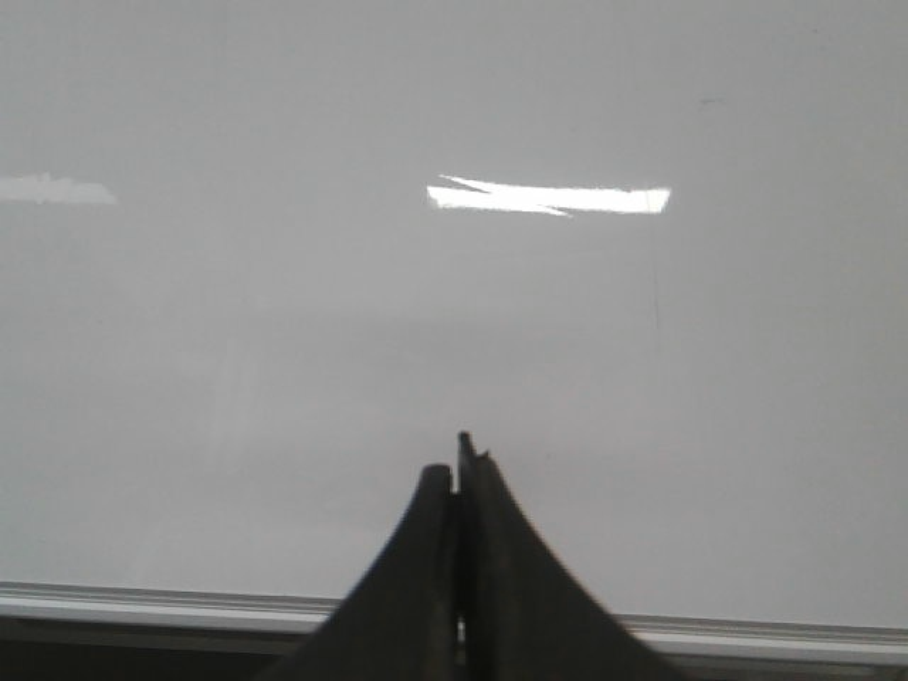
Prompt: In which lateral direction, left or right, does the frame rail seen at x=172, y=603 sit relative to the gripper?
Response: left

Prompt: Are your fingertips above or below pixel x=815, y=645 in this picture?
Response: above

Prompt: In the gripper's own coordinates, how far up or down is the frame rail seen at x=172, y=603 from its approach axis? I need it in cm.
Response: 19 centimetres down

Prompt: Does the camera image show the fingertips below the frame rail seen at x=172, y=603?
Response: no

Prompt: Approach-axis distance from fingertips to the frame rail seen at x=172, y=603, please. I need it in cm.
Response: around 19 centimetres

